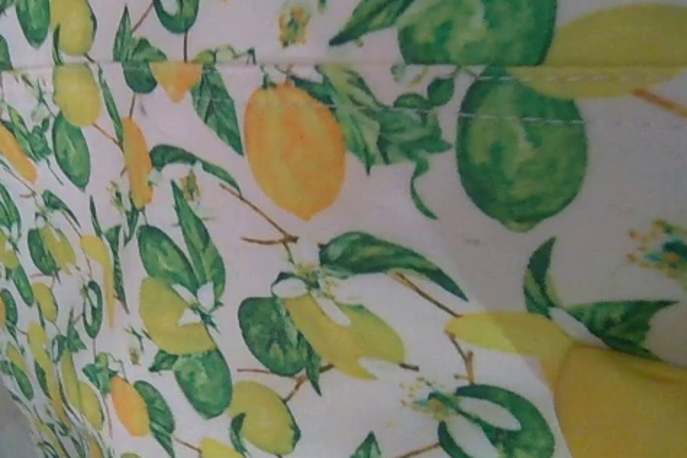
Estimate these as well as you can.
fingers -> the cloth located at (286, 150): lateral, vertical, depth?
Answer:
Right: 0.1 inches / up: 1.0 inches / forward: 1.4 inches
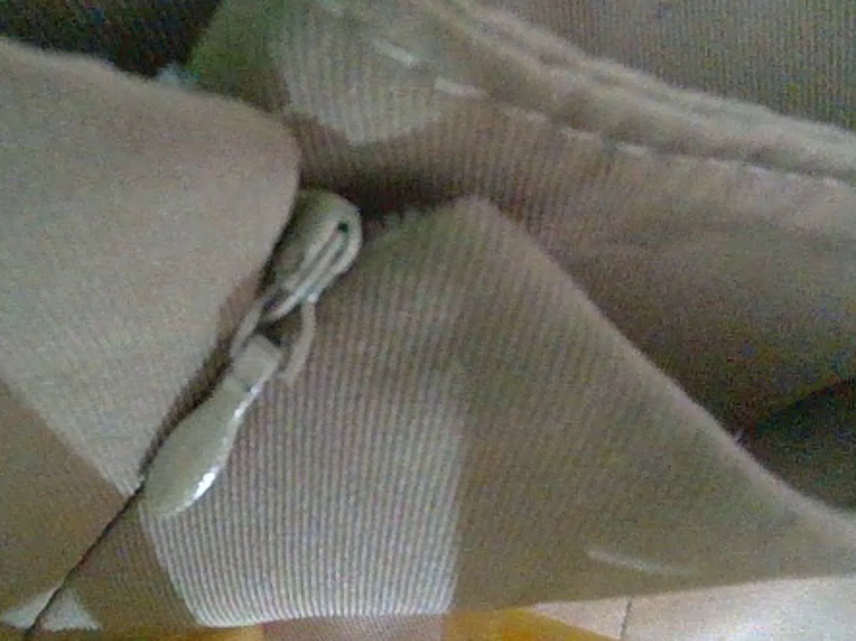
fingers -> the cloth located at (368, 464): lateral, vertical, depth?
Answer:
Right: 0.1 inches / up: 1.4 inches / back: 0.6 inches
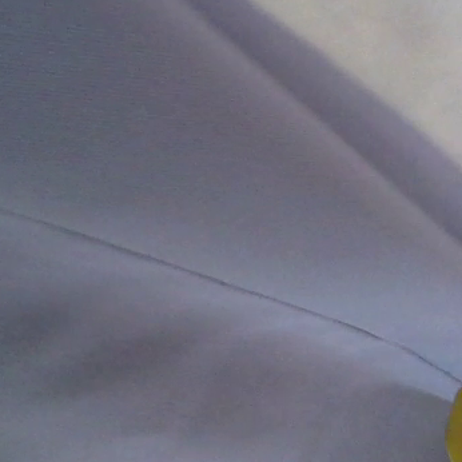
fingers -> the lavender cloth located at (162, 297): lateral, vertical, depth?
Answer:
Left: 0.2 inches / up: 0.3 inches / forward: 1.0 inches
